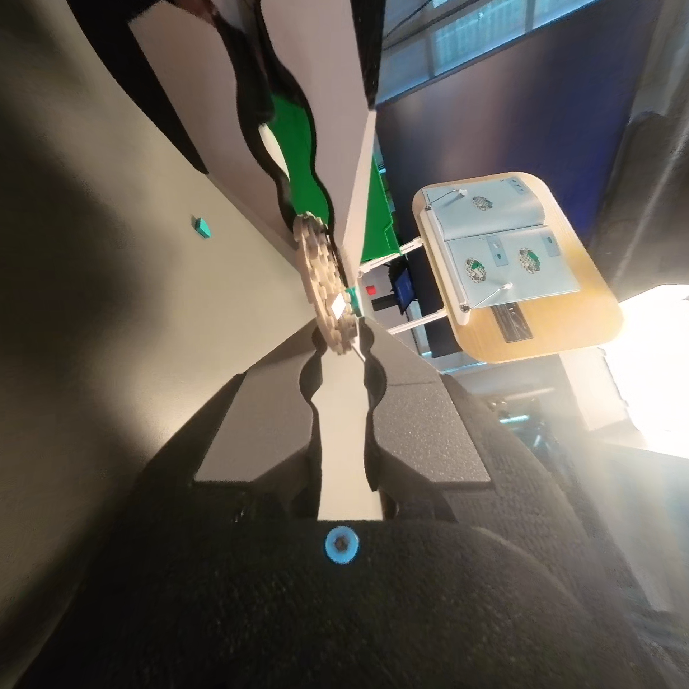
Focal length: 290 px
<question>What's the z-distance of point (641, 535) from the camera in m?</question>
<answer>3.45m.</answer>
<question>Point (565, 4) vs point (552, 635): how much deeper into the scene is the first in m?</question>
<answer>1.89m.</answer>
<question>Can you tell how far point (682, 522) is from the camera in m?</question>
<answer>3.07m.</answer>
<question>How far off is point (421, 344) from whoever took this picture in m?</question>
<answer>4.48m.</answer>
